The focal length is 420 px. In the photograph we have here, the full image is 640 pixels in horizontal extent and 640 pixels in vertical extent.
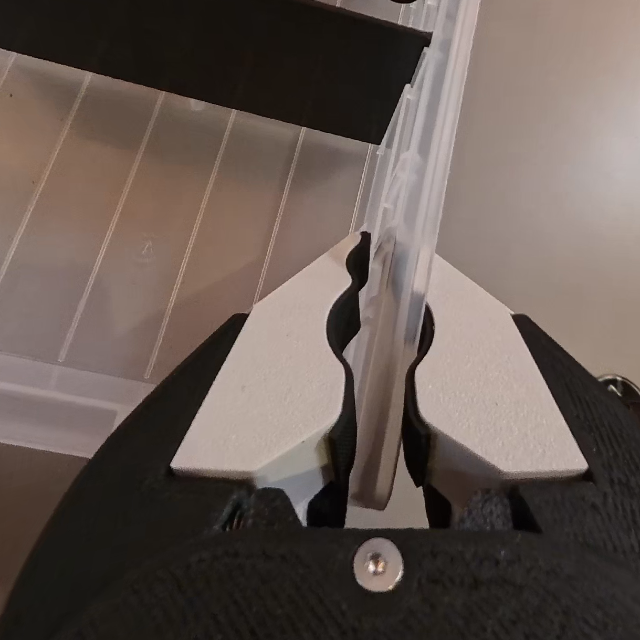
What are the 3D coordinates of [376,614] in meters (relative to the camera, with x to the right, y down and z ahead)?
(0.007, 0.032, 0.050)

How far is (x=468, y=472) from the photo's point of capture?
6.7cm

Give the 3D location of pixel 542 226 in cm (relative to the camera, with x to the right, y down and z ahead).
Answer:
(11.6, -4.9, 19.9)

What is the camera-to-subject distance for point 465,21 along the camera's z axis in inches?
4.33

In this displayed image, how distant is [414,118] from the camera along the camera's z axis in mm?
126

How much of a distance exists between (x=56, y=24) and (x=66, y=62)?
0.084ft

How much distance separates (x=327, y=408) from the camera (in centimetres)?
7.7

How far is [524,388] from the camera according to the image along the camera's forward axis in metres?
0.075

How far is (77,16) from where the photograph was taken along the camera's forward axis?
0.163 metres

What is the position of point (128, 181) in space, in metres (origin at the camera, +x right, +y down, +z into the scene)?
(-0.085, -0.065, 0.204)

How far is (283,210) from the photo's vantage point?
20.1 centimetres

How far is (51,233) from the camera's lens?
201 mm

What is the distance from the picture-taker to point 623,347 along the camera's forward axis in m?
0.192

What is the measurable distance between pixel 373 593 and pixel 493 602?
14mm
